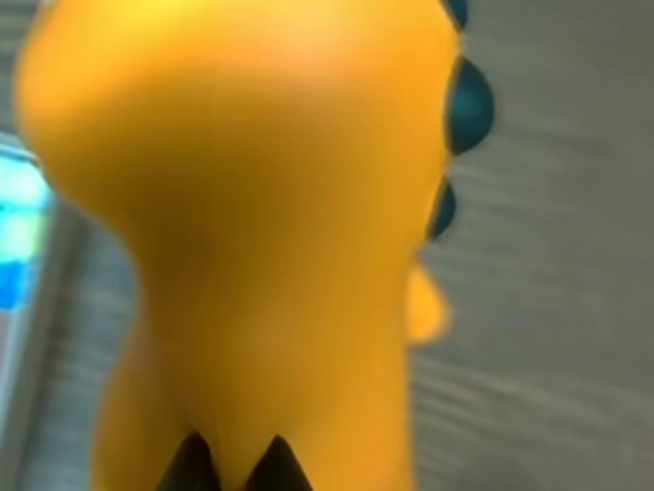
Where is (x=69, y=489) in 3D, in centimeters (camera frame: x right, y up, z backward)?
(-11.7, -11.1, -30.1)

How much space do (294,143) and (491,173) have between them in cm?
27.6

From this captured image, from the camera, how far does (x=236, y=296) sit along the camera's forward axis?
0.266 feet

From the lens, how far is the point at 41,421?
297 mm

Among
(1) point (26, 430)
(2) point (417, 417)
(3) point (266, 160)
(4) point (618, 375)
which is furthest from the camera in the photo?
(4) point (618, 375)

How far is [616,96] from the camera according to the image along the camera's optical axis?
1.163 ft

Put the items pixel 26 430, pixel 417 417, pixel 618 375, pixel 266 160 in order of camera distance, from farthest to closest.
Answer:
pixel 618 375 → pixel 417 417 → pixel 26 430 → pixel 266 160

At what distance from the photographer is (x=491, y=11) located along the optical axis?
33.9cm

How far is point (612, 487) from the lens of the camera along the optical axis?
0.361 metres

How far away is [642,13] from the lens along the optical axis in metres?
0.356

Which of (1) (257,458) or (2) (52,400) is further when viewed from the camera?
(2) (52,400)

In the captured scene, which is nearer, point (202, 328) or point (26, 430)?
point (202, 328)

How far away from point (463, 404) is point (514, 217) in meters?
0.092

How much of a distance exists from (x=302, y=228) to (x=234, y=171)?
0.035ft

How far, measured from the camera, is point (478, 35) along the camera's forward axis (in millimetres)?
338

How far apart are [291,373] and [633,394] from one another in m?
0.321

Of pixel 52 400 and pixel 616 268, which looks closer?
pixel 52 400

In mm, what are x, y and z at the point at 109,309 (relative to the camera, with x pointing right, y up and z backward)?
(-99, -29, -302)

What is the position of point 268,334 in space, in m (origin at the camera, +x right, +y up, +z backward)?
(-0.007, -0.011, -0.083)

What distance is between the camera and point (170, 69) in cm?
7.5

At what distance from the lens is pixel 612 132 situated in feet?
1.163

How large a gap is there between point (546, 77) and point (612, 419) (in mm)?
169
